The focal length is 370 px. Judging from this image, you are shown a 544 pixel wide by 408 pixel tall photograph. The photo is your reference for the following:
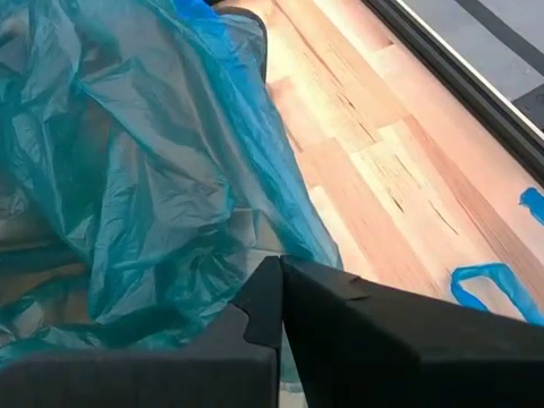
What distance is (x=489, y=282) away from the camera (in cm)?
32.8

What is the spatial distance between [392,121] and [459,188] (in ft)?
0.335

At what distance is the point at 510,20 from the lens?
5.038 ft

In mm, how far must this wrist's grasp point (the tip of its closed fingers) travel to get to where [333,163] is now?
312

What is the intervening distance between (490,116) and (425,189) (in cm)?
10.8

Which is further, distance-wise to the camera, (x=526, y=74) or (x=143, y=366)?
(x=526, y=74)

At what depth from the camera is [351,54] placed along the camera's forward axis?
0.475 m

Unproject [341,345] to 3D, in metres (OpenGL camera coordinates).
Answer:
(0.011, -0.023, -0.061)

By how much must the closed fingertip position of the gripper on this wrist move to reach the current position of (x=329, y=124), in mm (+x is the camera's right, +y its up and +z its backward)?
(64, 112, -322)

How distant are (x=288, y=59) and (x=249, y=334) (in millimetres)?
472

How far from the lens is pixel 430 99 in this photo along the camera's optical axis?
433 millimetres

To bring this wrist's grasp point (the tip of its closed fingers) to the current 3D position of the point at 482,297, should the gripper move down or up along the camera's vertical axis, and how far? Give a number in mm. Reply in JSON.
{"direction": "down", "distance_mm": 60}

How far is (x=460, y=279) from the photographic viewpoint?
0.331 m

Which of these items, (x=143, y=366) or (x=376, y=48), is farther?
(x=376, y=48)

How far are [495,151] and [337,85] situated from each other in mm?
186

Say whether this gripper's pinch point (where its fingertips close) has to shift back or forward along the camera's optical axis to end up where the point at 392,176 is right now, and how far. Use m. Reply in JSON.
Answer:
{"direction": "forward", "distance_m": 0.286}

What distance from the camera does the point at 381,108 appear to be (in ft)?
1.426

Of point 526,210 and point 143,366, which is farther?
point 526,210

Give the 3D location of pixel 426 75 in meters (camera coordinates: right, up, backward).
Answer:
(0.182, 0.152, -0.449)

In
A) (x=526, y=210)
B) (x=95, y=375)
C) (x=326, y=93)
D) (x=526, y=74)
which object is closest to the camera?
(x=95, y=375)

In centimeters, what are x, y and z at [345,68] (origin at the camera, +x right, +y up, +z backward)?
(9.0, 16.9, -46.6)

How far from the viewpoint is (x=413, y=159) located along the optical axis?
402 millimetres

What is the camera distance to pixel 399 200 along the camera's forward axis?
0.382 metres

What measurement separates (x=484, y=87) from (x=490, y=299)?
0.230 meters

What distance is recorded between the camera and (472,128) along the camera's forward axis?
411mm

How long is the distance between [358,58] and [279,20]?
0.131 metres

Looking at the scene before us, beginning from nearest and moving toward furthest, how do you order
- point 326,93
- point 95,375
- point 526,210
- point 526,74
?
point 95,375 → point 526,210 → point 326,93 → point 526,74
